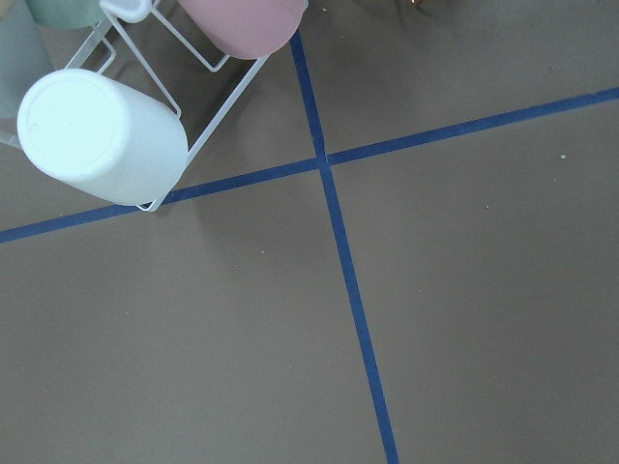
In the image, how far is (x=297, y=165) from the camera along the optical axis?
386 mm

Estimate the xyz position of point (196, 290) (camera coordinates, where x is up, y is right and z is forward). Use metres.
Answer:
(-0.048, -0.097, 0.387)

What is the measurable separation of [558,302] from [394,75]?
0.237 metres

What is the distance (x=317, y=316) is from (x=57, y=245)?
234 mm

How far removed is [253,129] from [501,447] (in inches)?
13.47

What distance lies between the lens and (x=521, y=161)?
15.00 inches

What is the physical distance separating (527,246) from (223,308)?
26.3cm

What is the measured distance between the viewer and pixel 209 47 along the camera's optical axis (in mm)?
387

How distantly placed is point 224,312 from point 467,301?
0.678 feet

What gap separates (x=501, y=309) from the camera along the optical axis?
0.380m

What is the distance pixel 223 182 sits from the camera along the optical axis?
0.388 m

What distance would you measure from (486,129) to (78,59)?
353mm

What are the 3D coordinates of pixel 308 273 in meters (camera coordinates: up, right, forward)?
(-0.033, -0.002, 0.385)

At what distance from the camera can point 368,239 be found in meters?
0.384

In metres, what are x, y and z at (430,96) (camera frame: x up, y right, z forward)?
(0.118, 0.103, 0.384)

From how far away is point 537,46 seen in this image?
15.04 inches

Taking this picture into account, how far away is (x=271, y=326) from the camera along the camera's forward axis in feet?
1.262

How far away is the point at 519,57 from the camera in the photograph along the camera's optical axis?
38.2 centimetres
